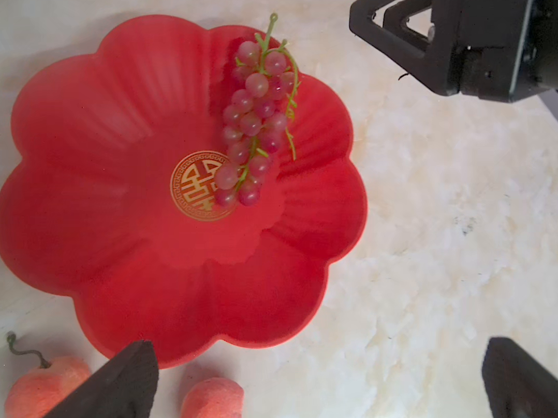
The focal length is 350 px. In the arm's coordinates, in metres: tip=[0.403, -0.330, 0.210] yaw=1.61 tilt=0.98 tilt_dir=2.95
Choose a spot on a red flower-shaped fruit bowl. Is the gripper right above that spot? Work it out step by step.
Red flower-shaped fruit bowl: at (178, 272)
Going straight down, the gripper lands at: (227, 357)
Gap right in the picture ≈ -0.043 m
Gap up in the picture ≈ 0.054 m
Picture right, in the arm's axes = (cos(yaw), sin(yaw)) = (cos(1.61), sin(1.61)) = (-0.039, 0.999)
Picture up, in the arm's axes = (-sin(yaw), cos(yaw)) = (-0.999, -0.039)
Move = gap right × picture right + gap up × picture up = -0.043 × (-0.039, 0.999) + 0.054 × (-0.999, -0.039) = (-0.052, -0.045) m
Target = tip + move = (0.403, -0.330) + (-0.052, -0.045) = (0.351, -0.375) m
Length of the move = √((-0.052)² + (-0.045)²) = 0.069 m
Lined up (within 0.02 m)? 0.069 ≥ 0.02, so no
